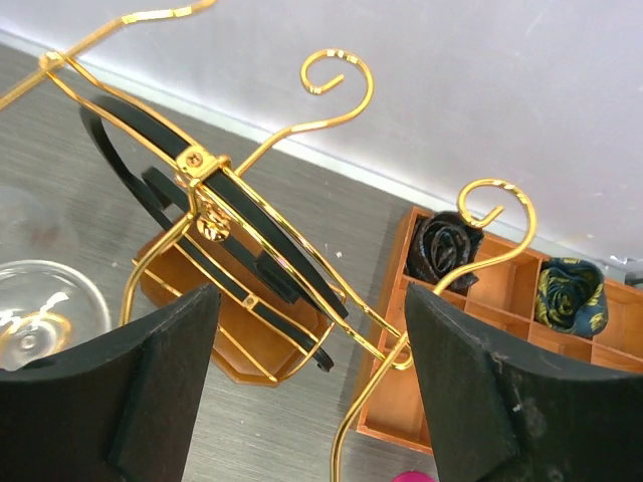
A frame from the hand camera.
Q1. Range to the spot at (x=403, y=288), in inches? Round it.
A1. 18 inches

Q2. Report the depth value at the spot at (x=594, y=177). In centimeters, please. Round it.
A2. 42 centimeters

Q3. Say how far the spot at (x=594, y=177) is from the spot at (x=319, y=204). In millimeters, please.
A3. 309 millimeters

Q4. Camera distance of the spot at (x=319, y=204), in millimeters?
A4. 509 millimeters

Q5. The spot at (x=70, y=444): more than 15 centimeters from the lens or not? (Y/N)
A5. N

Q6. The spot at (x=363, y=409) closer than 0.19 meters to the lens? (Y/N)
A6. N

